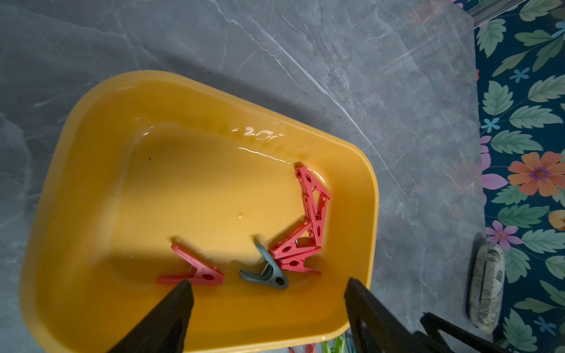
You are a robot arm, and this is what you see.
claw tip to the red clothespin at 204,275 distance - 11.3 centimeters
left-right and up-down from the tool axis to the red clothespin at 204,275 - 6.3 centimeters to the left, 7.0 centimeters down
